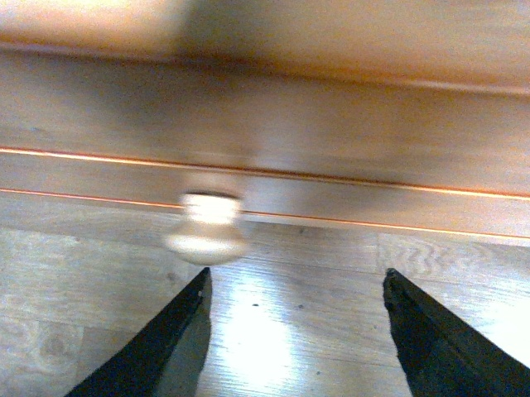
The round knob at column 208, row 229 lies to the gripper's left.
